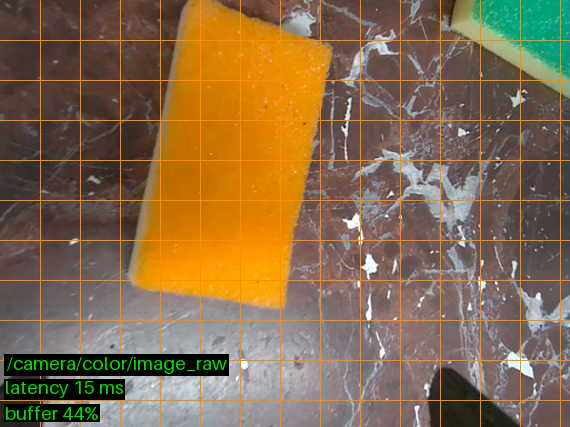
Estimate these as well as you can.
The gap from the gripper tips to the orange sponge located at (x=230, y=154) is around 96 millimetres.
